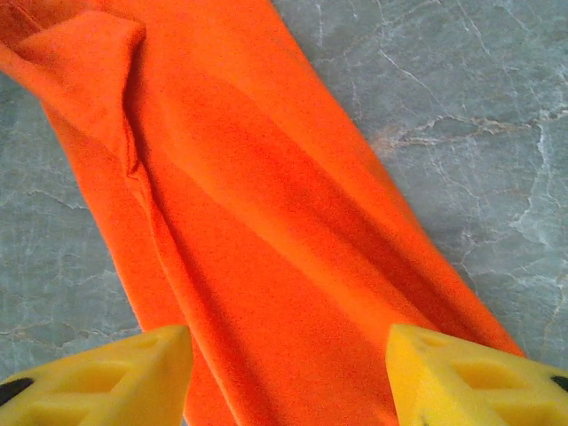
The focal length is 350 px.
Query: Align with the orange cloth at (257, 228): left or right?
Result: left
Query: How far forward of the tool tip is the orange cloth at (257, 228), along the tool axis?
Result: 7.5 cm
